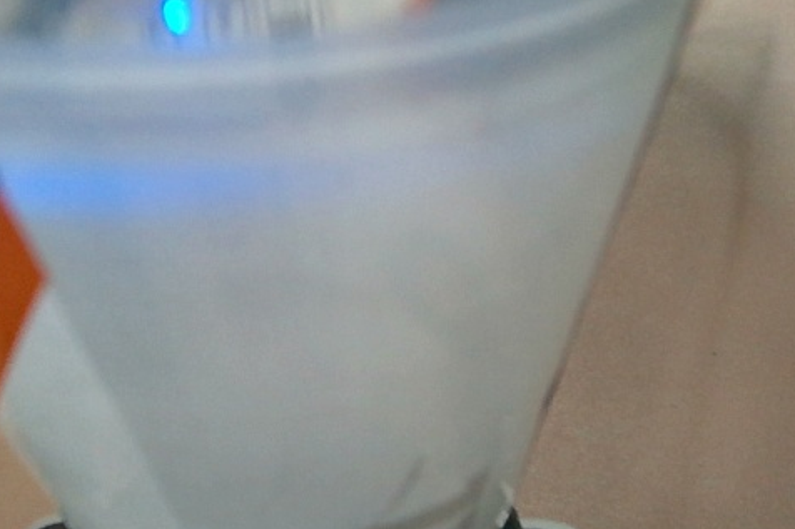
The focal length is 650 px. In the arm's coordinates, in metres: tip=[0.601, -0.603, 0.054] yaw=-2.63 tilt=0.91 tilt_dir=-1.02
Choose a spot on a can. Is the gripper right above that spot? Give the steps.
Can: at (303, 301)
Spot straight below the gripper: (317, 502)
Offset right in the image ≈ 0.000 m
Offset up in the image ≈ 0.027 m
Image right, in the arm's axes = (cos(yaw), sin(yaw)) = (cos(-2.63), sin(-2.63)) = (-0.872, -0.490)
Image up, in the arm's axes = (-sin(yaw), cos(yaw)) = (0.490, -0.872)
Move = offset right × image right + offset up × image up = 0.000 × (-0.872, -0.490) + 0.027 × (0.490, -0.872) = (0.013, -0.024) m
Goal = tip + move = (0.601, -0.603) + (0.013, -0.024) = (0.614, -0.627) m
Distance to move = √(0.013² + (-0.024)²) = 0.027 m
Lined up (within 0.02 m)? 0.027 ≥ 0.02, so no
